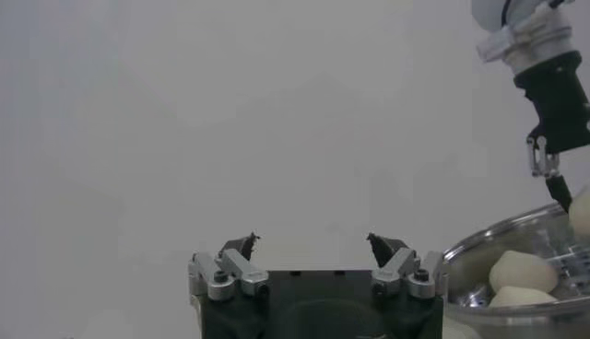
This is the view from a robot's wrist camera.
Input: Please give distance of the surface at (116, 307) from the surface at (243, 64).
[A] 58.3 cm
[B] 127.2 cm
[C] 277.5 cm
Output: A
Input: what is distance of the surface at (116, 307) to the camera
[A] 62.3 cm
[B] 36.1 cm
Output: A
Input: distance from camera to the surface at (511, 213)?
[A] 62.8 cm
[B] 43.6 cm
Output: A
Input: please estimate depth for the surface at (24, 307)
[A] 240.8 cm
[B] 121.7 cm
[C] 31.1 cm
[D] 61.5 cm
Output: D
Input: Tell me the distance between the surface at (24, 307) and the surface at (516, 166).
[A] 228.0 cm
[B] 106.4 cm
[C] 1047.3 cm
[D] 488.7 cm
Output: B
